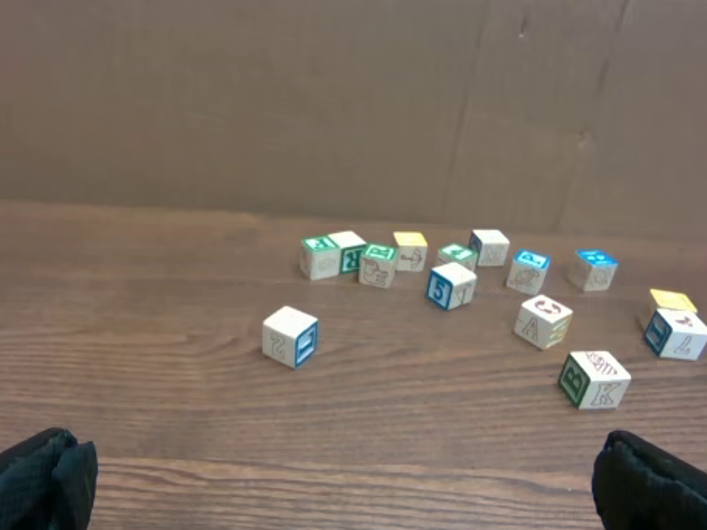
[request] To slide the pale wooden cube at (595,380) until it touches the teal-sided cube at (350,243), which way, right or left, must the pale wooden cube at (595,380) be pushed as seen in the image?
[reply] left
[request] If every pixel's y were replaced by height minus y, which side would the pale wooden cube at (595,380) land on, right or left?
[reply] right
